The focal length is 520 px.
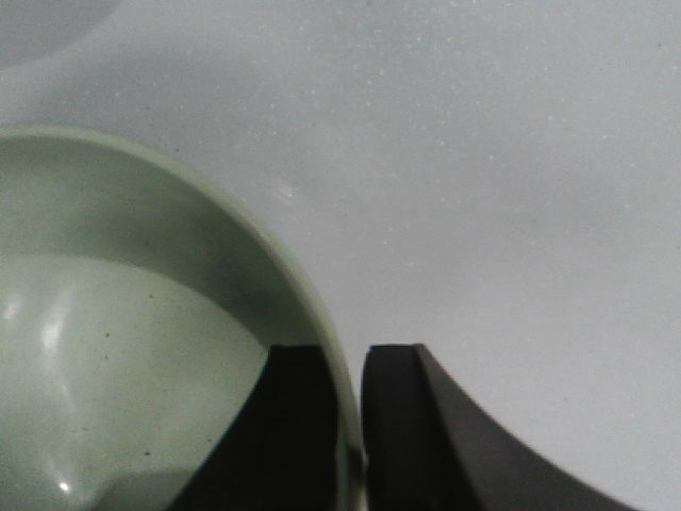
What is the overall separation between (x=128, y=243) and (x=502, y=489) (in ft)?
0.405

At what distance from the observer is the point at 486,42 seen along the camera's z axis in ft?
0.534

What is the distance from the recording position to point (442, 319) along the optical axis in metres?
0.171

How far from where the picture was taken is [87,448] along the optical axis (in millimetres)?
161

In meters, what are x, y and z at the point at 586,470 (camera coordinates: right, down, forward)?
(0.083, 0.075, 0.175)

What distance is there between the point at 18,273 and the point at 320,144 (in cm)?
9.7

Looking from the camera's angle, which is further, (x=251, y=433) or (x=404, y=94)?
(x=404, y=94)

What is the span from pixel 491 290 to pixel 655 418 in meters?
0.069

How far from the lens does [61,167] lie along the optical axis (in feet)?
0.446

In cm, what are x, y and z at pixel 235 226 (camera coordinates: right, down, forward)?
(-2.9, -0.5, 15.1)

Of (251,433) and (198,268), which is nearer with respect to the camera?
(251,433)

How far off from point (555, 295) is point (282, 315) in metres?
0.088

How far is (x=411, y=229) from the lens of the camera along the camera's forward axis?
16.9 centimetres

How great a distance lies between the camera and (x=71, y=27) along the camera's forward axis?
0.544 feet

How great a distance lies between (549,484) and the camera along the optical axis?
70 mm

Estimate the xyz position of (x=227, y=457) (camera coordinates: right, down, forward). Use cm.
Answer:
(-1.6, 3.2, 7.8)

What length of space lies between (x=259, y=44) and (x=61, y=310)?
0.101 m

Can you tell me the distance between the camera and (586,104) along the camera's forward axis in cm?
16.4

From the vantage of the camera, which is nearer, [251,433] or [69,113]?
[251,433]

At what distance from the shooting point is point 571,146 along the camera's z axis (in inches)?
6.49

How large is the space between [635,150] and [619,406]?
8.2cm
